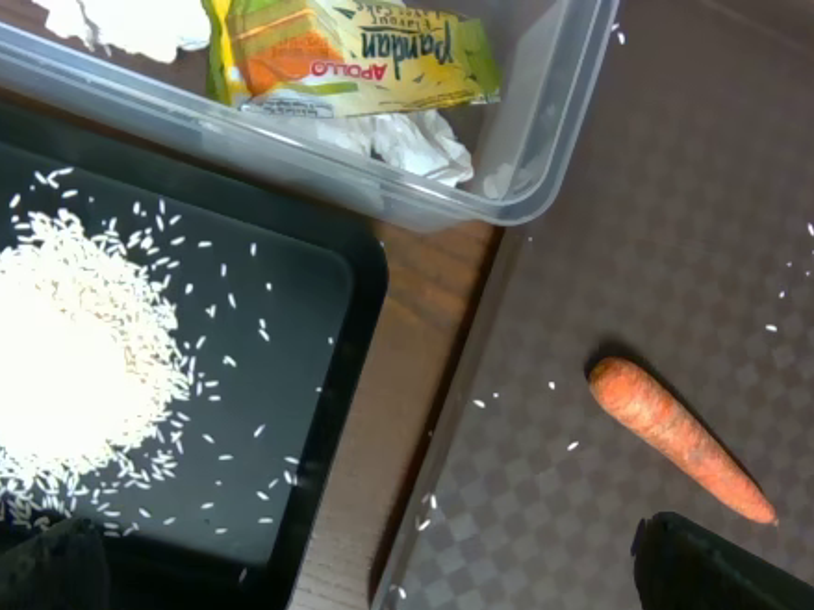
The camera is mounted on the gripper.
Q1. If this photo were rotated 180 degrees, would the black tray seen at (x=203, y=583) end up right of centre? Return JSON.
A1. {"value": "yes"}

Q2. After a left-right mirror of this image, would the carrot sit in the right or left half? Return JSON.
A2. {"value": "left"}

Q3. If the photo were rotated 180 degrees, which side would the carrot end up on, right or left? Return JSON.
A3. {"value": "left"}

